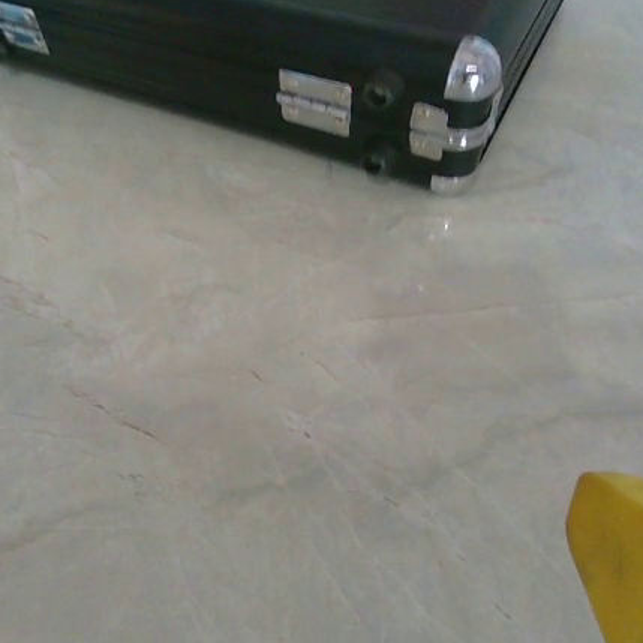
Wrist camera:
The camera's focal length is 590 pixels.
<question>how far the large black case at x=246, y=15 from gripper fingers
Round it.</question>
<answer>About 20 centimetres.</answer>
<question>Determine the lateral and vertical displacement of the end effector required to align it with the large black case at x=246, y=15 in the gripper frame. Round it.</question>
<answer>1 centimetre left, then 7 centimetres up.</answer>
